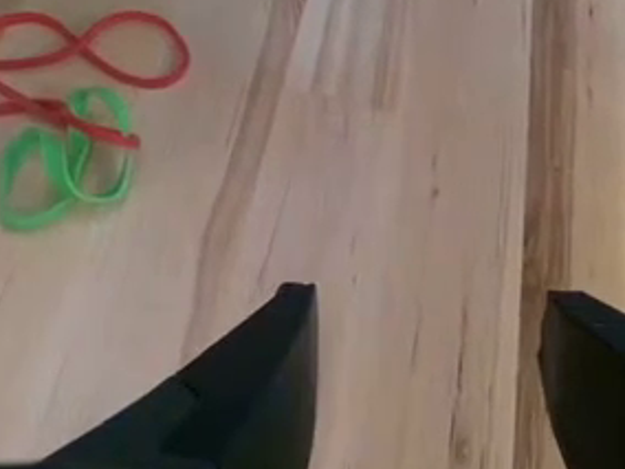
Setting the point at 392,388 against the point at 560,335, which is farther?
the point at 392,388

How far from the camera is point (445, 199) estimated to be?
0.231 metres

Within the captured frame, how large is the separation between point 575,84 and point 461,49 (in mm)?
45

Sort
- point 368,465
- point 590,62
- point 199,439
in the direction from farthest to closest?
point 590,62
point 368,465
point 199,439

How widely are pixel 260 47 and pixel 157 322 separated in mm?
104

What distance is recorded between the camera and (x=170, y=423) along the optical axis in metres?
0.067

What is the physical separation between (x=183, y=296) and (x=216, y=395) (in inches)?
5.48

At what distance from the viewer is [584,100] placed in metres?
0.257

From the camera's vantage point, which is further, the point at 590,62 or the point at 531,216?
the point at 590,62

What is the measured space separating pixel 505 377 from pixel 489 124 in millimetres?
90

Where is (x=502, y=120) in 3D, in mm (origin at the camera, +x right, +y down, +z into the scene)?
(68, -41, 248)

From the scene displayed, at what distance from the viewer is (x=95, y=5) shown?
0.251 metres

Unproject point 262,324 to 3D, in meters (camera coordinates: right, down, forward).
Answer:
(-0.006, 0.011, 0.091)

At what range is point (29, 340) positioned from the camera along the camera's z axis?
19.8cm

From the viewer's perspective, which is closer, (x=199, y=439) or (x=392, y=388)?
(x=199, y=439)

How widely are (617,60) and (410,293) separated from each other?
0.134 meters

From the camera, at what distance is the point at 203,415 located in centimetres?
6.8

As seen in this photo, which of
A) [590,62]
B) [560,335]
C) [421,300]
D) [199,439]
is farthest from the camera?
[590,62]

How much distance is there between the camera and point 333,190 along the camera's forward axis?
22.8 cm

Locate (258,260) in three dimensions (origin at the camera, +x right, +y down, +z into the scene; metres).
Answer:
(-0.015, 0.008, 0.215)

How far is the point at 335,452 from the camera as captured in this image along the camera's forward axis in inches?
7.60

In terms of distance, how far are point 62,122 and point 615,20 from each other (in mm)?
213

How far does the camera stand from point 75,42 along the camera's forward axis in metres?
0.240
